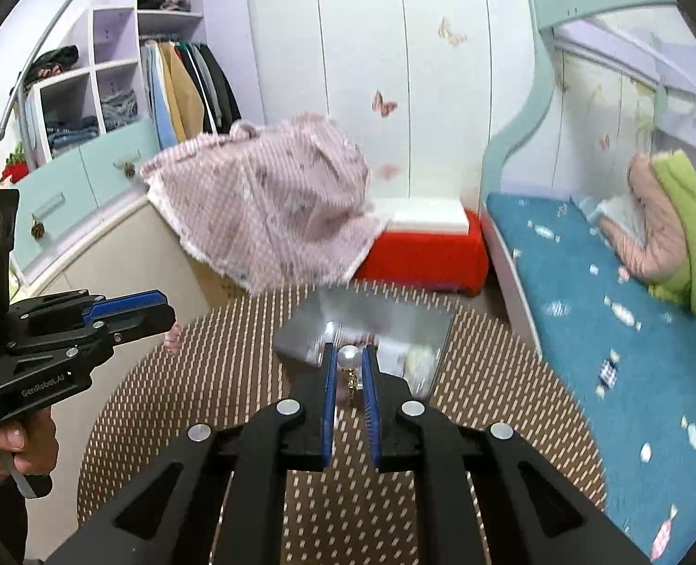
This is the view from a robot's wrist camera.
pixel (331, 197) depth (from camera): 1070 mm
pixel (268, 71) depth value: 1131 mm
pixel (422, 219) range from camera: 1232 mm
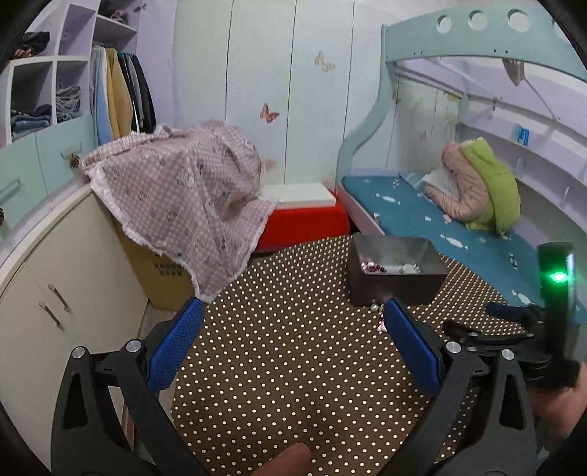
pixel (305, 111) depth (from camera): 1299 mm
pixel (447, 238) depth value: 976 mm
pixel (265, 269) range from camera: 374 mm
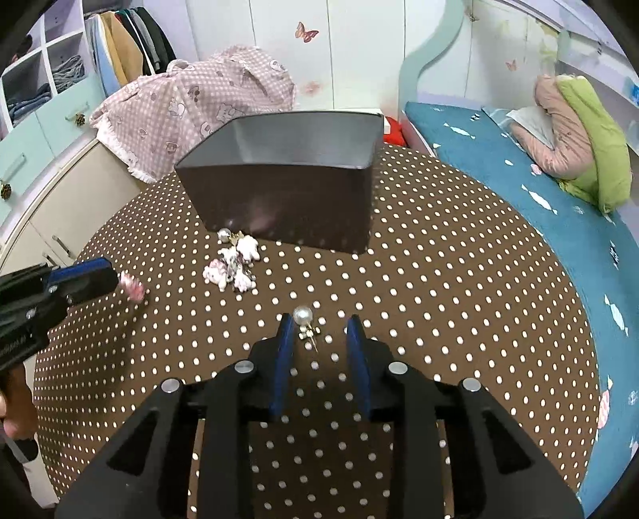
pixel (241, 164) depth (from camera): 134 mm
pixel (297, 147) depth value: 214 mm
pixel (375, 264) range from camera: 165 mm
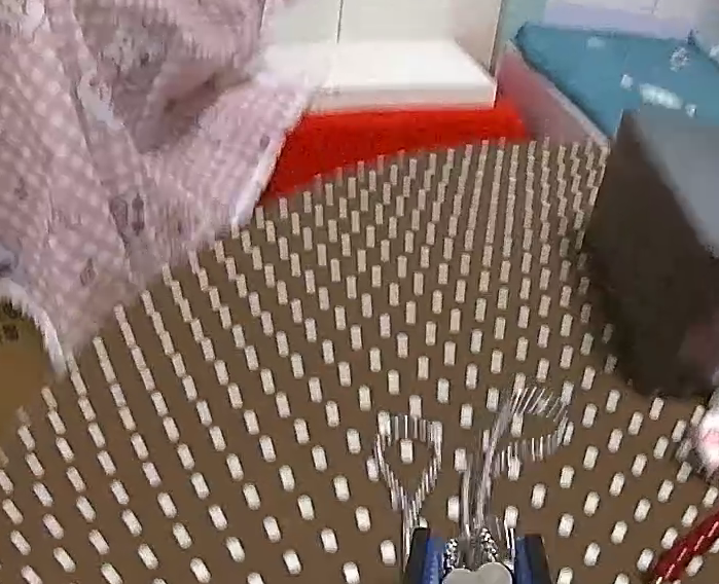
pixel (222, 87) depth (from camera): 1098 mm
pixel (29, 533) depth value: 159 mm
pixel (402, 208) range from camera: 284 mm
